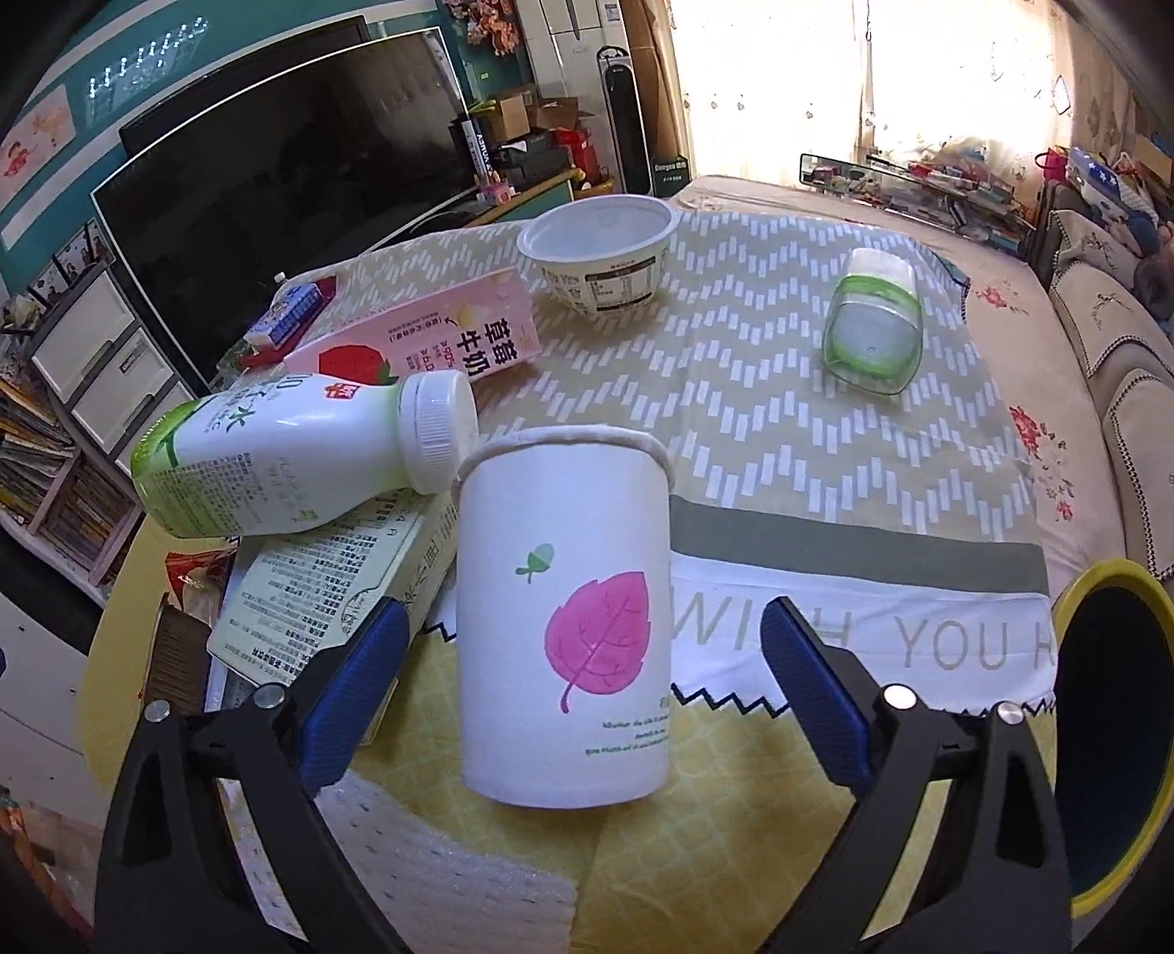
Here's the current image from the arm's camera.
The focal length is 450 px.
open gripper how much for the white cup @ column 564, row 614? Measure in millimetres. 51 mm
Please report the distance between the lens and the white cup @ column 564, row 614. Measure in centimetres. 9.3 cm
